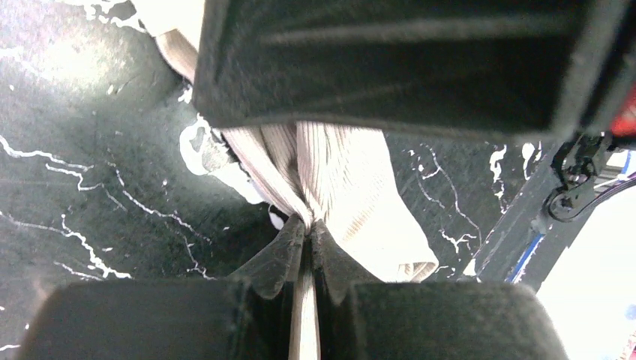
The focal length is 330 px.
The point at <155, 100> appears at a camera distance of 4.9 in.
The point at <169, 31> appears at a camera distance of 4.7 in.
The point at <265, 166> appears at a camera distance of 5.6 in.
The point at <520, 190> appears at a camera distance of 10.7 in.
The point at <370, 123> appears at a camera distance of 2.7 in.
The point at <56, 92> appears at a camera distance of 4.3 in.
